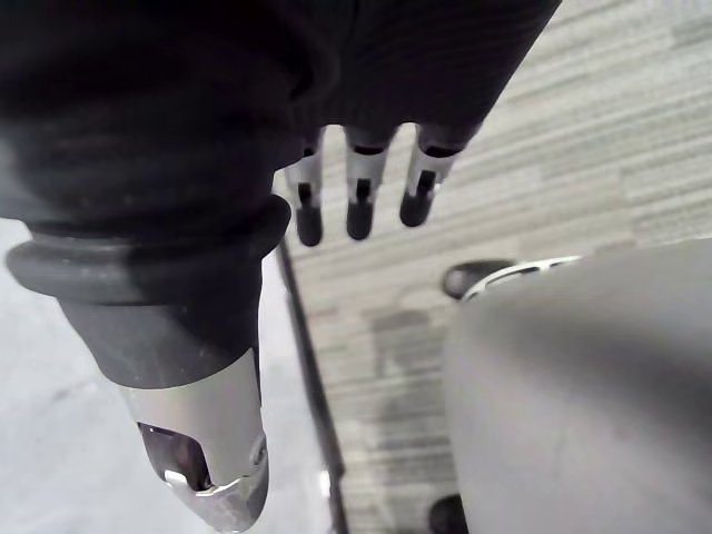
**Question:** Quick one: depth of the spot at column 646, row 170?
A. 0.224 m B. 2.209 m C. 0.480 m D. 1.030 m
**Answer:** C

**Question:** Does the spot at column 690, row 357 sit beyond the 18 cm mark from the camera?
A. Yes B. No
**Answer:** B

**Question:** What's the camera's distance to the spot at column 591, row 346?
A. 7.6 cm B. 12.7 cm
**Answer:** B

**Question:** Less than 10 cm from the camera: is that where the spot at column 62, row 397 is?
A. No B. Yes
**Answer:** A

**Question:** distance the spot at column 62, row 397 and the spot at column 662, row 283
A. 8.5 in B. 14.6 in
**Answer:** B

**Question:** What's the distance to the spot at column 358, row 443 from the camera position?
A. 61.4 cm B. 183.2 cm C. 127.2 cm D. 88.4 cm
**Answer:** A

